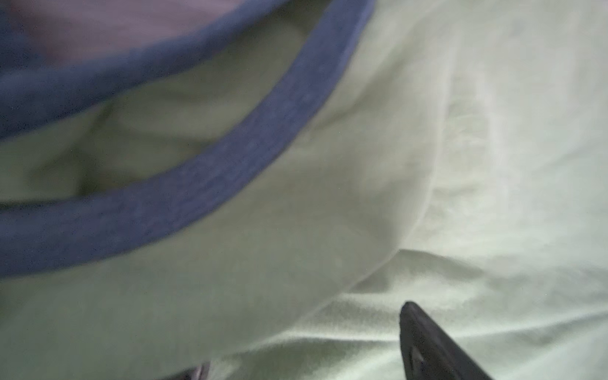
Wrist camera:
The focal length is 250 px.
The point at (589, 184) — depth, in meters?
About 0.142 meters
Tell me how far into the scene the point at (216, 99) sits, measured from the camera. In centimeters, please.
About 8.3 centimeters
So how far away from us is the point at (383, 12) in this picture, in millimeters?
About 87 millimeters
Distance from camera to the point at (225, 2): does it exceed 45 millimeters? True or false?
True
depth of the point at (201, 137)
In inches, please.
About 3.3 inches
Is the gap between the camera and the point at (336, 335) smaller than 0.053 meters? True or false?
False
